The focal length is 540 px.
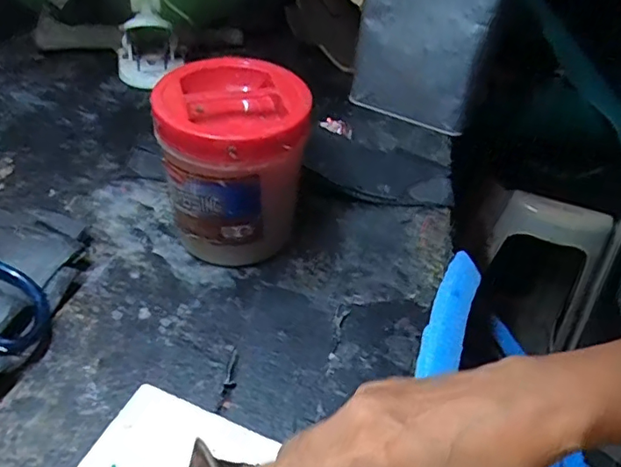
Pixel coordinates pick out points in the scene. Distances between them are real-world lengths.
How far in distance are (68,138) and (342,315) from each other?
368mm

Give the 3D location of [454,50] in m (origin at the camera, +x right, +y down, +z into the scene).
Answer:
(0.156, -0.197, 0.580)

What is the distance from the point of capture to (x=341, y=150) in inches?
22.32

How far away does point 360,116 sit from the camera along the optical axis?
2.272 feet

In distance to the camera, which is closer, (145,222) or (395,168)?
(145,222)

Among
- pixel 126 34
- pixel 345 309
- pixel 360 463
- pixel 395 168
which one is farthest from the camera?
pixel 126 34

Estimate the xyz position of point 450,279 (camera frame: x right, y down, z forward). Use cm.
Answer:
(11.1, 3.7, 42.7)

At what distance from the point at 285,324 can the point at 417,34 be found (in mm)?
368

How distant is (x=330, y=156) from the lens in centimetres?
54.9

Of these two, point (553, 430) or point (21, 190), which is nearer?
point (553, 430)

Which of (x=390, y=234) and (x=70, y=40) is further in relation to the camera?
(x=70, y=40)

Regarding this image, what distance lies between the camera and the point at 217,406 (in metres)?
0.371

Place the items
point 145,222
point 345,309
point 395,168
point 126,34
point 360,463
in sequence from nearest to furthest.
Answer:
1. point 360,463
2. point 345,309
3. point 145,222
4. point 395,168
5. point 126,34

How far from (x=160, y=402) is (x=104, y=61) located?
21.21 inches

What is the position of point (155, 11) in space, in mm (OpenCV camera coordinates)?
(-194, -278, 675)

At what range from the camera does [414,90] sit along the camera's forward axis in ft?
2.100

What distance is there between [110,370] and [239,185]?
163mm

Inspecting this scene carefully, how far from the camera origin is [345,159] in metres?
0.563

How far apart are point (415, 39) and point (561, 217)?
1.568ft

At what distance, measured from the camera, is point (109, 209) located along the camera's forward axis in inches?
20.18

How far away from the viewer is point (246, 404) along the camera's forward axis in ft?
1.226

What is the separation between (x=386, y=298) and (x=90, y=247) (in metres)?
0.261

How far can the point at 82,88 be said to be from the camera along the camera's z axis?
66.6 cm
